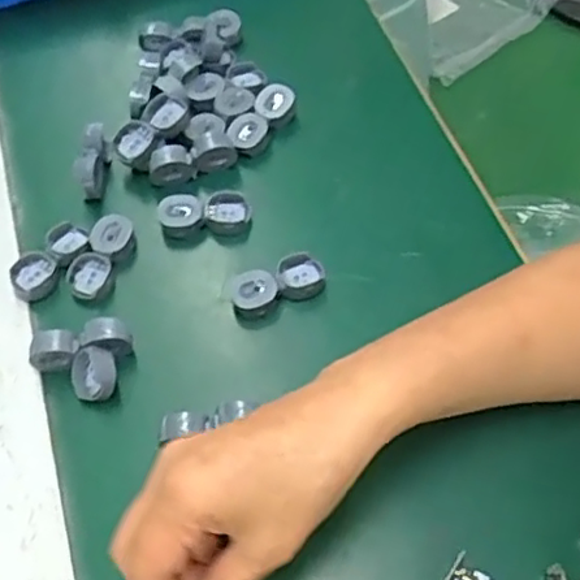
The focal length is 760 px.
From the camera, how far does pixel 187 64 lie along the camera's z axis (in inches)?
21.25

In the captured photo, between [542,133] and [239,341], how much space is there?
1281 millimetres

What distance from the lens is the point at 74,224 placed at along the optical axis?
48.5 centimetres

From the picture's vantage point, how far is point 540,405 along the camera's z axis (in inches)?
15.80

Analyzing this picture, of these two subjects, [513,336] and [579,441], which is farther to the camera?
[579,441]

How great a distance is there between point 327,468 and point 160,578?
3.41 inches

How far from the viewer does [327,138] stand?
1.712 ft

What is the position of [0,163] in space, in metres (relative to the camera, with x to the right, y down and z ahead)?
(-0.199, -0.087, 0.511)

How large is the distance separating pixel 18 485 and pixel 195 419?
0.103 m

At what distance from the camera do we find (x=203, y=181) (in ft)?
1.660

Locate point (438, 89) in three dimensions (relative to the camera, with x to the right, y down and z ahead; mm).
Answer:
(287, -388, 1486)

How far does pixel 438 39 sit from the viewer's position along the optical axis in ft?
5.066

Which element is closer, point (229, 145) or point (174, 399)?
point (174, 399)

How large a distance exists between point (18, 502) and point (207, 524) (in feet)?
0.451

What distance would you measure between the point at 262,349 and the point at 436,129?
0.645 ft

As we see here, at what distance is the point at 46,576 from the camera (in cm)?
37.5

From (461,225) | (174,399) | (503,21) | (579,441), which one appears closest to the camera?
(579,441)

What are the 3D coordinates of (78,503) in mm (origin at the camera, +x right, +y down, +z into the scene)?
(-112, 114, 397)

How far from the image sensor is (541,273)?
14.95 inches

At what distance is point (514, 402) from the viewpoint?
0.390m

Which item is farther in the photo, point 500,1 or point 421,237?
point 500,1

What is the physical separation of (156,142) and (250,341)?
5.88 inches

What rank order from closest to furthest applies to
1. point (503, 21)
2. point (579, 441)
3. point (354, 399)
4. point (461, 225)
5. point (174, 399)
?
point (354, 399) < point (579, 441) < point (174, 399) < point (461, 225) < point (503, 21)
